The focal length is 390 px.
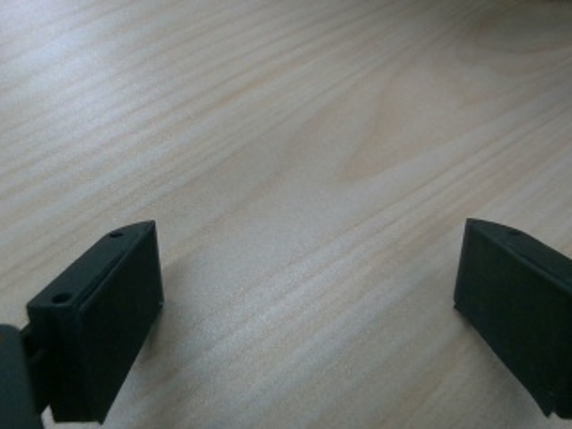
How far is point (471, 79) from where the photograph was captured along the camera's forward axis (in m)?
0.15

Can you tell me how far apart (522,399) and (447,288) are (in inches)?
1.23

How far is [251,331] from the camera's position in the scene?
0.339ft

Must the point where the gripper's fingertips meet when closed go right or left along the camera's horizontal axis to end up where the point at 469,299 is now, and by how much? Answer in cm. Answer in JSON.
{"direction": "right", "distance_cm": 3.5}

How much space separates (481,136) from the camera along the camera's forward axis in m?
0.14

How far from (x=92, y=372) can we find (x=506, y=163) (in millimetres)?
136

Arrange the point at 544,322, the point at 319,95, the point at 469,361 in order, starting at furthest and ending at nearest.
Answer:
the point at 319,95
the point at 469,361
the point at 544,322

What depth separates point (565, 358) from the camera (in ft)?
0.21

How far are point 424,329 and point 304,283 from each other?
1.36 inches

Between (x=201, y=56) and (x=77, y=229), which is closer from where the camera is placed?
(x=77, y=229)

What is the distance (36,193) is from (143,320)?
0.07 metres

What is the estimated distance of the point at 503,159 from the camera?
13.5 centimetres

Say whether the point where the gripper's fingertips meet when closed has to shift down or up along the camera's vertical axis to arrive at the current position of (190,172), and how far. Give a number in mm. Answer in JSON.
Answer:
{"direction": "up", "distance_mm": 21}

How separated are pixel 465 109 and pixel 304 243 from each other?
0.273ft

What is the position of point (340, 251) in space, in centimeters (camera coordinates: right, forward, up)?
(1.6, 11.6, -1.1)

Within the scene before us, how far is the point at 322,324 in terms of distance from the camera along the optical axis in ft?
0.34

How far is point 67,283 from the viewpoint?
0.07m

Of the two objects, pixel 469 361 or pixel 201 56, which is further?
pixel 201 56

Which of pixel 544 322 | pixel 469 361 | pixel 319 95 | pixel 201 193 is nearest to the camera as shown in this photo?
pixel 544 322

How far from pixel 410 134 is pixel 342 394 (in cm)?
8.9

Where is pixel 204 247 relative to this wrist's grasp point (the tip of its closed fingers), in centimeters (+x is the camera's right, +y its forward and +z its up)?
(-3.2, 0.1, -0.2)

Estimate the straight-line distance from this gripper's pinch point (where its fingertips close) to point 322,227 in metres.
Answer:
0.008

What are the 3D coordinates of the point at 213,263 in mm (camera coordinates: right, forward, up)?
(-21, 112, -14)

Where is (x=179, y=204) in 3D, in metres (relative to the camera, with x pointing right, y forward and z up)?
(-0.034, 0.122, 0.003)

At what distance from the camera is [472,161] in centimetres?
13.4

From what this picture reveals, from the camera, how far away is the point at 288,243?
11.6cm

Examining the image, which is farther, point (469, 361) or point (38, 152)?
point (38, 152)
